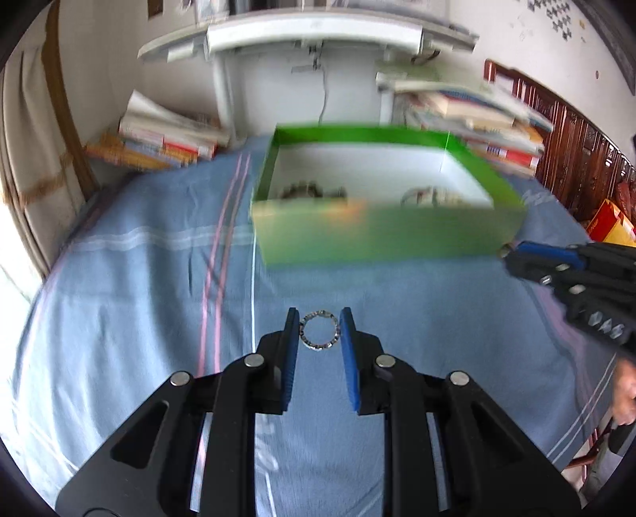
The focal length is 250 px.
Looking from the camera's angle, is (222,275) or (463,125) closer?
(222,275)

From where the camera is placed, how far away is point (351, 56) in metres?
0.411

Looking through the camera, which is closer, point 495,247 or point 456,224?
point 456,224

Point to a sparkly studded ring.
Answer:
[320,331]

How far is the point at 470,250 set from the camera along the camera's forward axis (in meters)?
0.225

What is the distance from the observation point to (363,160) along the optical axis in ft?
1.169

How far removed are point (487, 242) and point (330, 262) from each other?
6.79 inches

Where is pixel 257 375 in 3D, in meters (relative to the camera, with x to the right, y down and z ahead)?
(-0.020, 0.040, 0.072)

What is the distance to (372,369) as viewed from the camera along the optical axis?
0.076 metres

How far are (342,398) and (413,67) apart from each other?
495 mm

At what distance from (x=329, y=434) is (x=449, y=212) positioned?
19.7 cm

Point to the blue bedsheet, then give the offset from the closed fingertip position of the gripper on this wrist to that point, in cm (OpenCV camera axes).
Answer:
[119,318], offset (-21.0, 3.5, 5.9)

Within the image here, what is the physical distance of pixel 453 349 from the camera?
0.561ft

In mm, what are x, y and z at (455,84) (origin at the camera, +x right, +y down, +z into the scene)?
(203, -248, 254)

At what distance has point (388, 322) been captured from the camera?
0.635 feet

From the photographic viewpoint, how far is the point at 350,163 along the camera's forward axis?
36.0 cm

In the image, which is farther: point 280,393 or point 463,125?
point 463,125

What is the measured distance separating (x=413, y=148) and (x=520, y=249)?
27.4 centimetres

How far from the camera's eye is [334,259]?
0.743 ft
